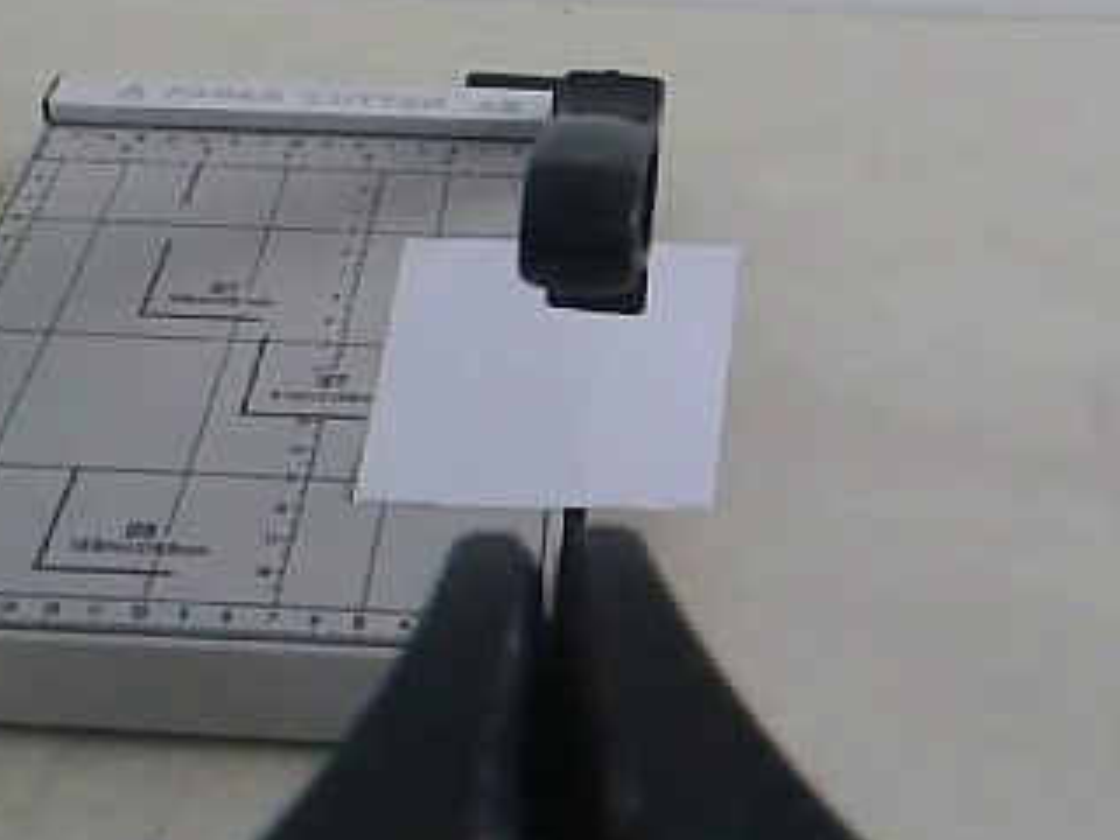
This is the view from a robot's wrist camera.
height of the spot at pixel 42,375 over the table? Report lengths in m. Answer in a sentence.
It's 0.038m up.
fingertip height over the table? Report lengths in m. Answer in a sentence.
I'd estimate 0.250m.
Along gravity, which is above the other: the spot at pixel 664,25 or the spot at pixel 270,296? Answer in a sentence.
It's the spot at pixel 270,296.
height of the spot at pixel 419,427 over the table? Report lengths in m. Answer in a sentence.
Its height is 0.038m.
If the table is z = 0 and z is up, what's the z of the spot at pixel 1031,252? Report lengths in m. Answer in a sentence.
It's 0.000m up.
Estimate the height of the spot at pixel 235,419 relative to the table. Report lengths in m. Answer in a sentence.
It's 0.038m up.
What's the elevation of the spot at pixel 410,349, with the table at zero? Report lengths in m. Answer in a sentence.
It's 0.038m up.
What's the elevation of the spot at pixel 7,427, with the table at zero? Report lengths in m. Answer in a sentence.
It's 0.038m up.
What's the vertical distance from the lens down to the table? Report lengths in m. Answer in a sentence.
The camera is at 0.346m.
